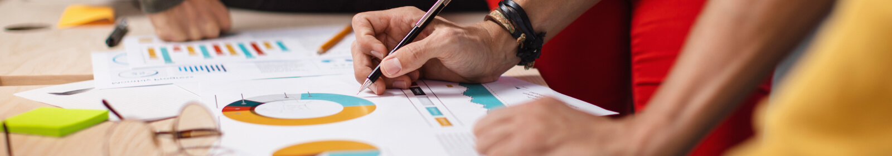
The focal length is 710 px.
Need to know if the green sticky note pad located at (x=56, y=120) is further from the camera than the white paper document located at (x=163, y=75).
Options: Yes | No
No
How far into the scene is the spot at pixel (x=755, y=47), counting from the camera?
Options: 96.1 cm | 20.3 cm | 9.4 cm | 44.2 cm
44.2 cm
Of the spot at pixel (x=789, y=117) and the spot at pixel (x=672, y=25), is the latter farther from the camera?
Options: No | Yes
Yes
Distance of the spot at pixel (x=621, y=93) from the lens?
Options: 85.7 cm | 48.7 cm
85.7 cm
